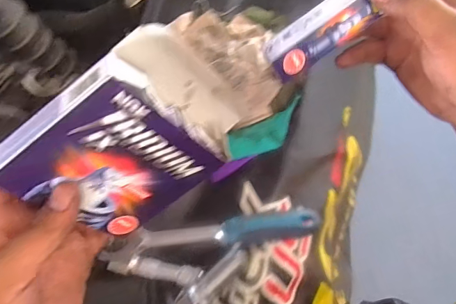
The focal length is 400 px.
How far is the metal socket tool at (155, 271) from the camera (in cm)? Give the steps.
Edges: (108, 261), (199, 279)
True span parallel to the image plane: about 8.1 cm
Apparent span = sqrt((199 - 108)^2 + (279 - 261)^2) = 93 px
Distance from the camera = focal length * true span / apparent span = 400 * 8.1 / 93 = 34.8 cm
